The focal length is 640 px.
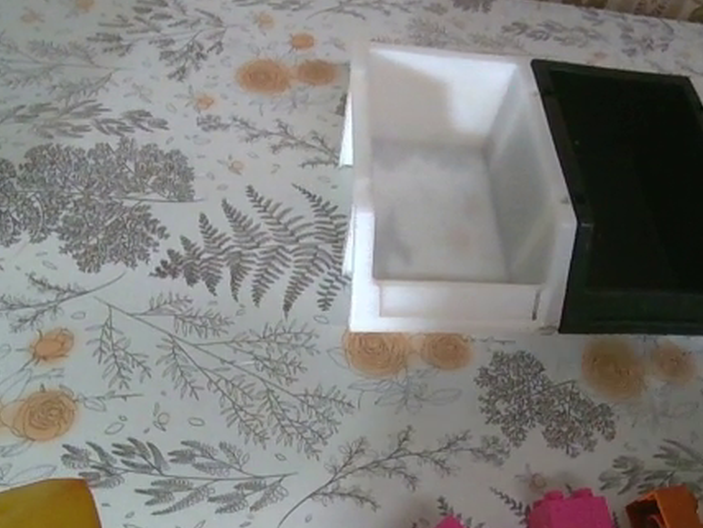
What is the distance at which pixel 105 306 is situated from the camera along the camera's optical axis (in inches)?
14.54

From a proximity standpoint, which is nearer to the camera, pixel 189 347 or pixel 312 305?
pixel 189 347

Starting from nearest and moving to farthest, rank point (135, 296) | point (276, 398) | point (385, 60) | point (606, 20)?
point (276, 398)
point (135, 296)
point (385, 60)
point (606, 20)

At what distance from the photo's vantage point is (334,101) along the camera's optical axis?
0.49 metres

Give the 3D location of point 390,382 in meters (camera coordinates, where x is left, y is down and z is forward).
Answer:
(-0.022, 0.067, 0.362)

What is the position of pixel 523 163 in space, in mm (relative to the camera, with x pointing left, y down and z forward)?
(-108, -63, 396)

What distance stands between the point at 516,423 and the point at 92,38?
16.20 inches

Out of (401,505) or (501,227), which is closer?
(401,505)

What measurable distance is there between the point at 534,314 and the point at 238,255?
18.1cm

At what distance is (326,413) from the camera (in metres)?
0.35

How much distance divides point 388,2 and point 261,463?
422mm

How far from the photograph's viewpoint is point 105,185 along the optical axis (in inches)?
16.45

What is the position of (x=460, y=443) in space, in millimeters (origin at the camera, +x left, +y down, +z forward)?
(-60, 98, 346)

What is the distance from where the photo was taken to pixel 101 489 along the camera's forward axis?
314 millimetres

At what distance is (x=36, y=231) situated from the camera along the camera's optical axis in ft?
1.29

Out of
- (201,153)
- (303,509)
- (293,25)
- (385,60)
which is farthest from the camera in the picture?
(293,25)

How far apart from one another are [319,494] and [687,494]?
187 mm

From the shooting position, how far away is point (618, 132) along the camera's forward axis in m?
0.46

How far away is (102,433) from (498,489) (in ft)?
0.67

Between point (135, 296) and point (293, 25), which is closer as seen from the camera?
point (135, 296)

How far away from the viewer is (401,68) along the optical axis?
0.42 m

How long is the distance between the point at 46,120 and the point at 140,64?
0.268ft

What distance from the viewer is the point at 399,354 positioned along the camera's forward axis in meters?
0.37
